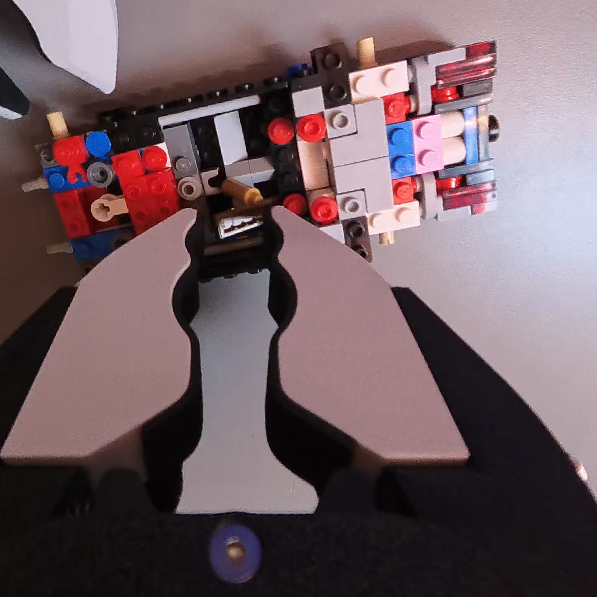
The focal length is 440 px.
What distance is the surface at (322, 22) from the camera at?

12.8 cm from the camera.

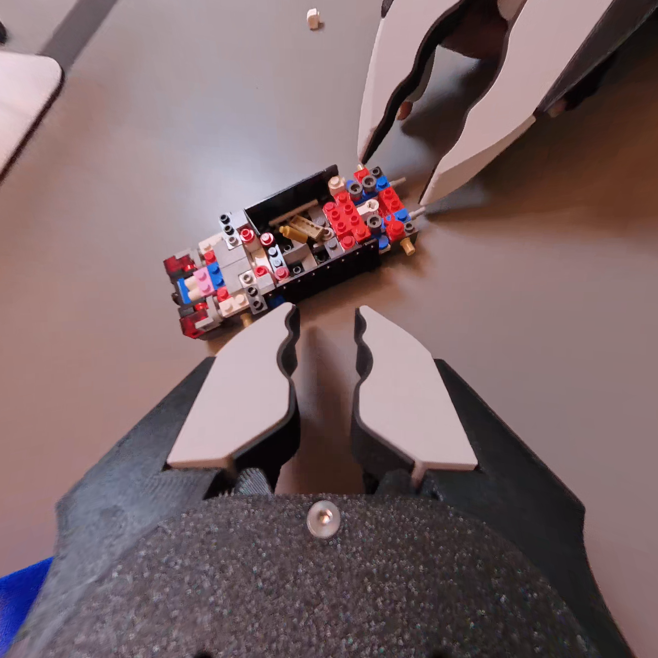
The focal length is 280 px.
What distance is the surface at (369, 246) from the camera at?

14.1 cm from the camera.

